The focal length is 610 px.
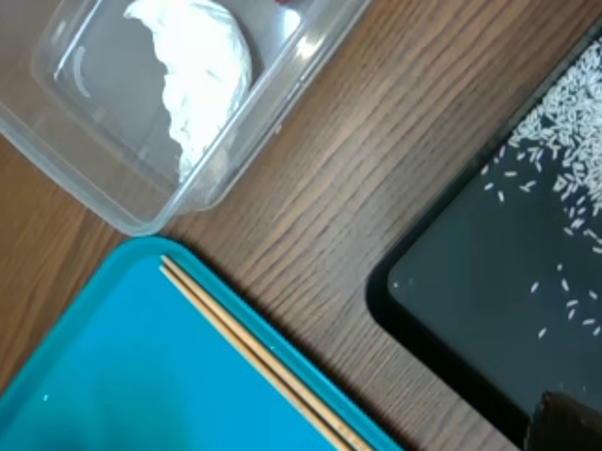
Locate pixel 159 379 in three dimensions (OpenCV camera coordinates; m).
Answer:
(-0.106, 0.114, 0.446)

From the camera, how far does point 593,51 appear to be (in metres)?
0.369

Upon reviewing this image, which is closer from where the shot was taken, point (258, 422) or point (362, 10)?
point (362, 10)

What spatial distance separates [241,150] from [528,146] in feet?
0.586

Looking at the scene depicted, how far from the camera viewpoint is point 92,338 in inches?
17.92

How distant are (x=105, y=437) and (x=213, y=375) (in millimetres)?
106

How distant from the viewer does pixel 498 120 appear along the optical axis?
386 mm

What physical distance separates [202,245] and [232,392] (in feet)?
0.351

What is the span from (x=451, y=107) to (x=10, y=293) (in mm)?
364

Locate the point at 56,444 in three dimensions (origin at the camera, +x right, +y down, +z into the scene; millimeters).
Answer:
(-195, 175, 469)

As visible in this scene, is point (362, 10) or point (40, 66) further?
point (40, 66)

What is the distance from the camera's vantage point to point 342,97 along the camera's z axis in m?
0.404

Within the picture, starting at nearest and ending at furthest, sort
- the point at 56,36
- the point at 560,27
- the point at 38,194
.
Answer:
the point at 560,27, the point at 56,36, the point at 38,194

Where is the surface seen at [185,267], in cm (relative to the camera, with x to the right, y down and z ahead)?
(-8.3, 3.0, 42.8)

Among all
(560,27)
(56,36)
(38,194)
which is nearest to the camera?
(560,27)

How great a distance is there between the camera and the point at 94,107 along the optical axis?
43.6 cm

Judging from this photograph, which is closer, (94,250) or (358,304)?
(358,304)

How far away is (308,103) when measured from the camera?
0.409 metres

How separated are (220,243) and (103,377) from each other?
0.143 metres

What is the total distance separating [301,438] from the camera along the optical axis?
426 millimetres

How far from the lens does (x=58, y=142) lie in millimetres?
428

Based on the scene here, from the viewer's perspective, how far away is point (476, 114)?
38.8 centimetres

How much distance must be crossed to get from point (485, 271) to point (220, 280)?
6.82 inches
